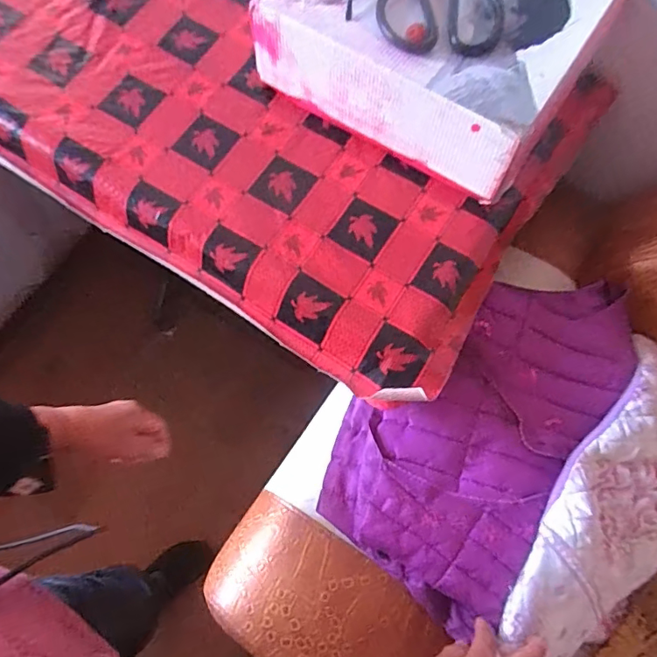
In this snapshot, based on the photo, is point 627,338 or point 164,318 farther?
point 164,318

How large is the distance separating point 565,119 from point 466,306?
0.252 meters

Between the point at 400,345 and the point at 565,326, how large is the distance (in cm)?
23.6

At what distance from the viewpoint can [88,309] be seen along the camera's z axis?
1.233m

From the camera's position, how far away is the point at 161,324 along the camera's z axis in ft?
4.118

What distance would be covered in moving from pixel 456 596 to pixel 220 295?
15.96 inches

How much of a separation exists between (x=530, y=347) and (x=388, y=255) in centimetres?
21.0

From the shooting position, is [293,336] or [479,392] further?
[479,392]

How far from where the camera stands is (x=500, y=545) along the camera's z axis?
51.5 centimetres

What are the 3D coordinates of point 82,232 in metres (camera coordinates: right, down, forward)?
(-0.562, -0.206, 1.207)

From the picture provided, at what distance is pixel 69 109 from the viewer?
61.6cm

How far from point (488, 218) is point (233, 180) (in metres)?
0.280

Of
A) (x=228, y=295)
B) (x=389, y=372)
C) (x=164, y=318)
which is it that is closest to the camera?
(x=389, y=372)

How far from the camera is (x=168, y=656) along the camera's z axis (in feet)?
2.971

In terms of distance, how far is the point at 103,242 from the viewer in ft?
4.016

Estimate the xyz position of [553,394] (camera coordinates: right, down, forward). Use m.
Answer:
(0.262, 0.081, 0.585)

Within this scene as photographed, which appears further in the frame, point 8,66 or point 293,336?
point 8,66

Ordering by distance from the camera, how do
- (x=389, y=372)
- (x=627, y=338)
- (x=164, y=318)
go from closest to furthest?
1. (x=389, y=372)
2. (x=627, y=338)
3. (x=164, y=318)

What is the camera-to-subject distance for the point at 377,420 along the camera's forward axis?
1.903ft

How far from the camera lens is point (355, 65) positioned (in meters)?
0.531

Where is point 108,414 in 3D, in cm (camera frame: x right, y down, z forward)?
(-21.5, 8.7, 48.6)

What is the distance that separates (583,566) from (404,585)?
0.185m

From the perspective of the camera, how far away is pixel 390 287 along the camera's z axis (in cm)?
52.7
